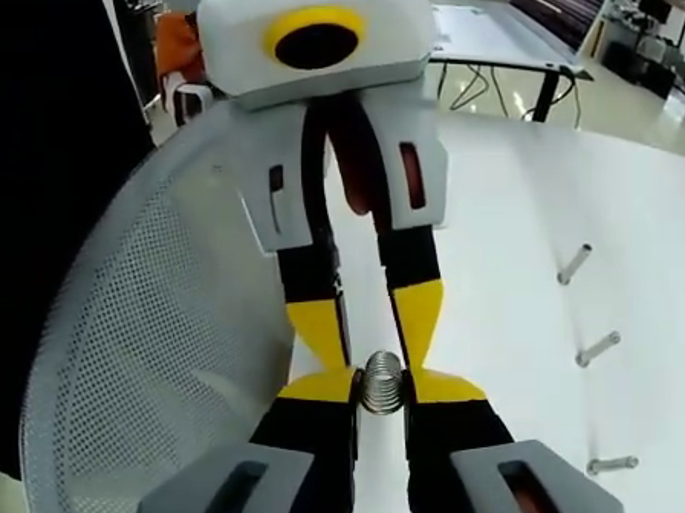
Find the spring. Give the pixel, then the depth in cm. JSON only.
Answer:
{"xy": [381, 382], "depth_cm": 11.5}

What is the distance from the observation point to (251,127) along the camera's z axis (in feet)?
0.39

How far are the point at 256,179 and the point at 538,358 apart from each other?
0.28 meters

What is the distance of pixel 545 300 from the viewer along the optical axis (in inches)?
11.20

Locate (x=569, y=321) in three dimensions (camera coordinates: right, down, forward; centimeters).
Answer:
(22.7, 7.2, 26.6)

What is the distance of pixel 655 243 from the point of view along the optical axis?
0.999ft

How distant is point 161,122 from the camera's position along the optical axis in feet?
6.53

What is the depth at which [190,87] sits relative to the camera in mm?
1069

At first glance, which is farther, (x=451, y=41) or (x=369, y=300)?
(x=451, y=41)

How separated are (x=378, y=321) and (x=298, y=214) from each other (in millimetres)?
189

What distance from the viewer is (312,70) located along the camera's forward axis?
8.8 centimetres

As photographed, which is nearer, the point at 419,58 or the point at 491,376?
the point at 419,58

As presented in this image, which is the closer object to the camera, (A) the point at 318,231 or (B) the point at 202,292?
(A) the point at 318,231

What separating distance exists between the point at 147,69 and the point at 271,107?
2.76 m

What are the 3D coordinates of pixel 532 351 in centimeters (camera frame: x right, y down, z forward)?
(17.4, 9.3, 25.5)

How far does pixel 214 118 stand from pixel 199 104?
3.504ft

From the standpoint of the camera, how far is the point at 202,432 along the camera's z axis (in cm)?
23.5

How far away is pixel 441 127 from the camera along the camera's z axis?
47.2 cm
